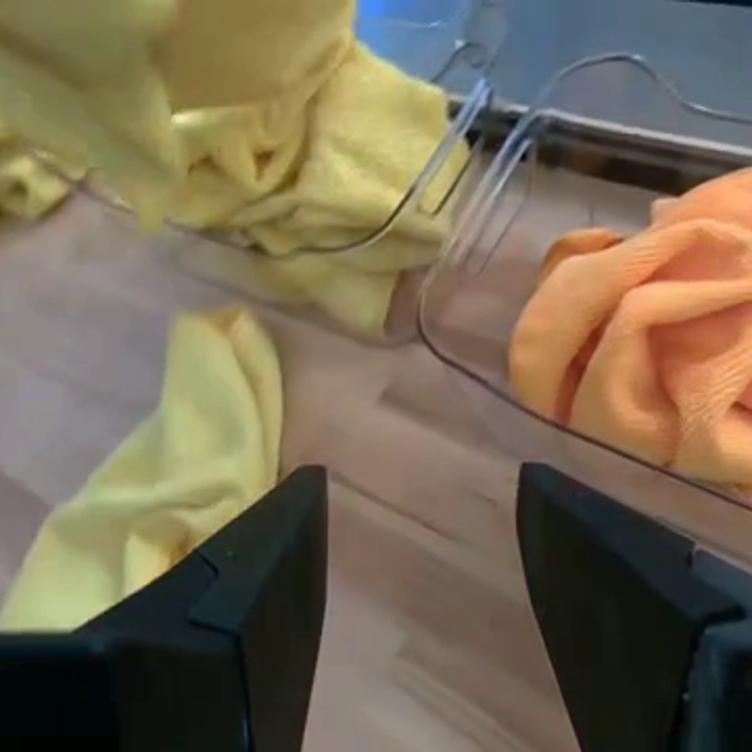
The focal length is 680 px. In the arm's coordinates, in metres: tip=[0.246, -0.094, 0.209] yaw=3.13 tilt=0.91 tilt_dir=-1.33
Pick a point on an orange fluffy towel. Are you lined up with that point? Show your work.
Orange fluffy towel: at (746, 341)
Spot straight below the gripper: (548, 656)
Gap right in the picture ≈ 0.088 m
Gap up in the picture ≈ 0.091 m
Picture right, in the arm's axes = (cos(yaw), sin(yaw)) = (cos(3.13), sin(3.13)) = (-1.000, 0.012)
Picture up, in the arm's axes = (-sin(yaw), cos(yaw)) = (-0.012, -1.000)
Move = gap right × picture right + gap up × picture up = 0.088 × (-1.000, 0.012) + 0.091 × (-0.012, -1.000) = (-0.089, -0.090) m
Target = tip + move = (0.246, -0.094) + (-0.089, -0.090) = (0.157, -0.184) m
Length of the move = √((-0.089)² + (-0.090)²) = 0.127 m
Lined up (within 0.02 m)? 0.127 ≥ 0.02, so no
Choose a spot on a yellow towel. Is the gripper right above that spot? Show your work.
Yellow towel: at (191, 468)
Spot straight below the gripper: (548, 656)
Gap right in the picture ≈ -0.163 m
Gap up in the picture ≈ 0.090 m
Picture right, in the arm's axes = (cos(yaw), sin(yaw)) = (cos(3.13), sin(3.13)) = (-1.000, 0.012)
Picture up, in the arm's axes = (-sin(yaw), cos(yaw)) = (-0.012, -1.000)
Move = gap right × picture right + gap up × picture up = -0.163 × (-1.000, 0.012) + 0.090 × (-0.012, -1.000) = (0.162, -0.092) m
Target = tip + move = (0.246, -0.094) + (0.162, -0.092) = (0.408, -0.186) m
Length of the move = √(0.162² + (-0.092)²) = 0.186 m
Lined up (within 0.02 m)? 0.186 ≥ 0.02, so no
